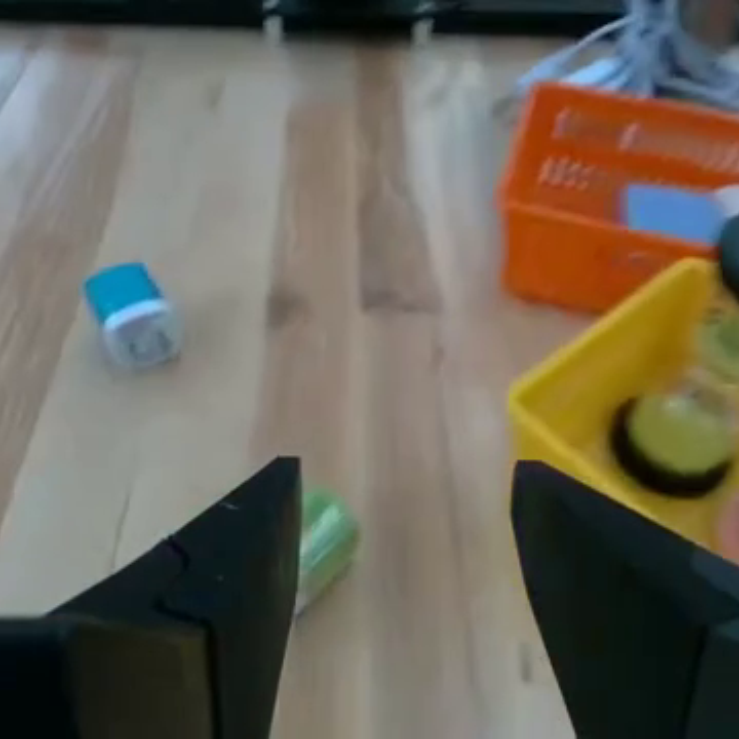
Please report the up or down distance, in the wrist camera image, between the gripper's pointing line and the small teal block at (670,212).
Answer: 17mm up
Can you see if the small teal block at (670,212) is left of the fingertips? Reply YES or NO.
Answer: NO
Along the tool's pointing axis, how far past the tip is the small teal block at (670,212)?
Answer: 227mm
